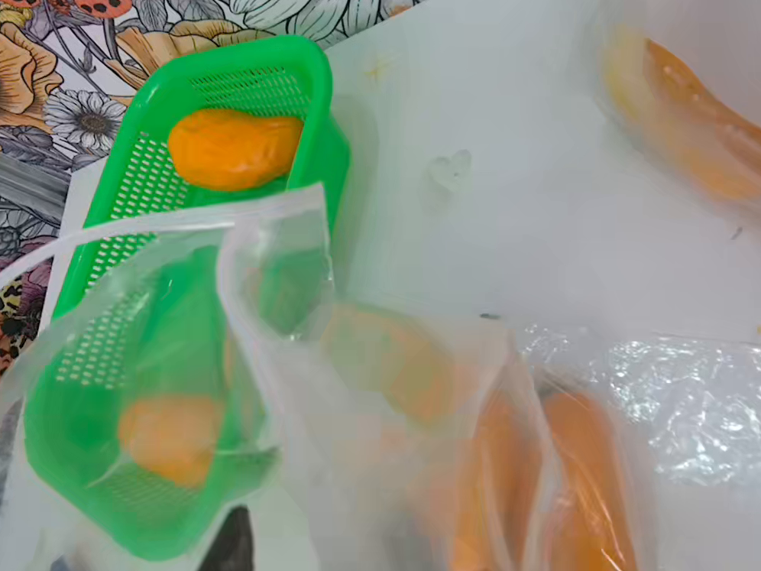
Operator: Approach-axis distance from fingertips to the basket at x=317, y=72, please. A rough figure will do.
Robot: 13 inches
